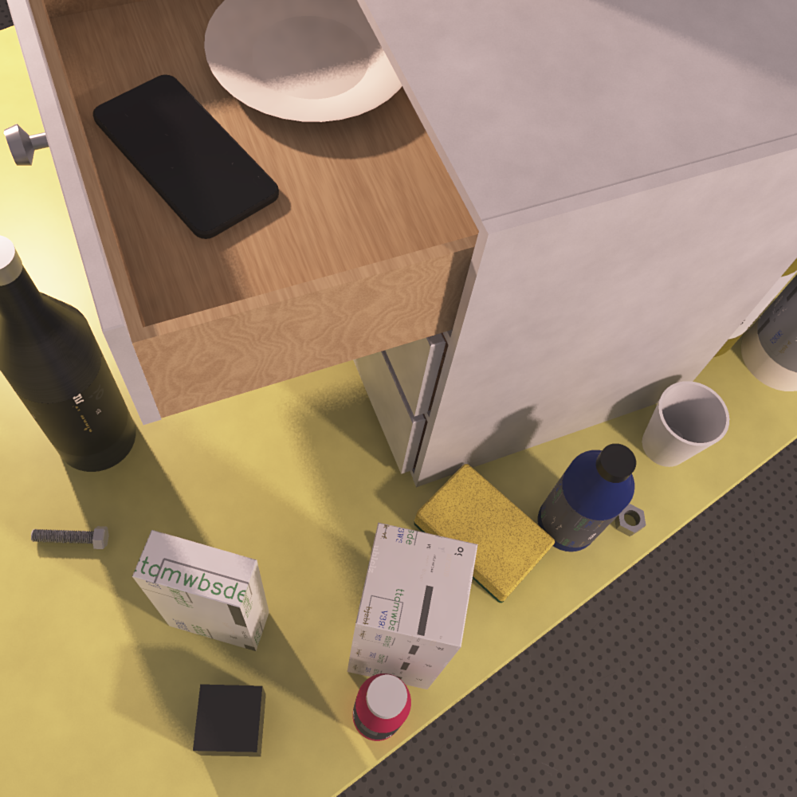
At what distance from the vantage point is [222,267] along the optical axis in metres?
0.61

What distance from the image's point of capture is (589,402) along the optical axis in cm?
81.9

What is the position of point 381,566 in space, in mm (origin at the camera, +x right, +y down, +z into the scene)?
(-12, 117, 597)

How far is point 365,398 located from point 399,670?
28.9cm

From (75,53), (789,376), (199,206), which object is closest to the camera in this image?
(199,206)

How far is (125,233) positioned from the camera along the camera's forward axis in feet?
2.03

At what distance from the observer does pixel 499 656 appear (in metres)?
0.78

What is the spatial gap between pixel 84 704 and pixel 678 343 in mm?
607

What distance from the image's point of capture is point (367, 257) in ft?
2.05

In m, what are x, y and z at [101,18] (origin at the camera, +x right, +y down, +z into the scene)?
(-0.248, -0.317, 0.712)

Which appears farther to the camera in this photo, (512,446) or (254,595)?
(512,446)

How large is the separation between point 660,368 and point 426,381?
0.885 feet

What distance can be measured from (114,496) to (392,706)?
349 mm

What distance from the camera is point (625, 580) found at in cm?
178.6

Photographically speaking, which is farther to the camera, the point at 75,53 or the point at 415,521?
the point at 415,521

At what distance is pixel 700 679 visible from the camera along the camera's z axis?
1.71 m

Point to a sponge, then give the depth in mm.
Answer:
(488, 528), 797 mm

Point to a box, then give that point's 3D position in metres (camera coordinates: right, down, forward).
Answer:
(412, 605), at (0.010, 0.142, 0.586)

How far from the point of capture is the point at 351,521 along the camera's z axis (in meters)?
0.82
